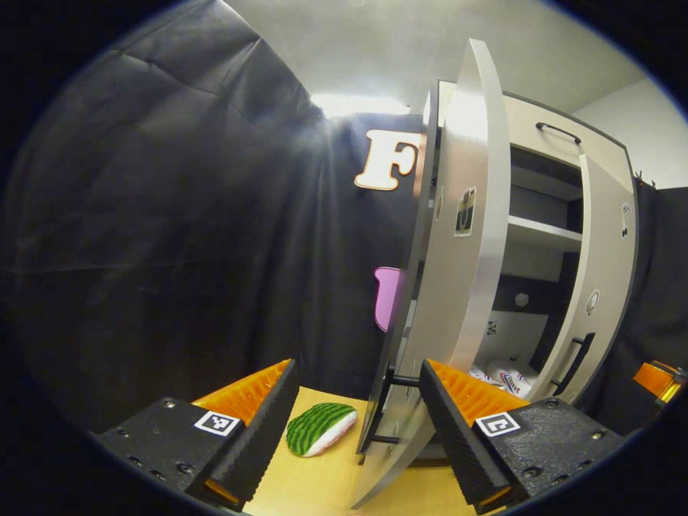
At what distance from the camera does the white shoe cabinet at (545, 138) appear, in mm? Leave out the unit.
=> 299
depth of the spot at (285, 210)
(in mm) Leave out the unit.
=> 859
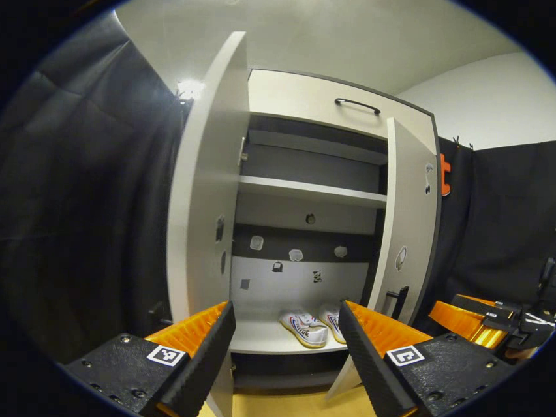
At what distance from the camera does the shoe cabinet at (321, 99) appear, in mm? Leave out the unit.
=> 411
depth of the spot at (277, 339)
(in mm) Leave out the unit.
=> 454
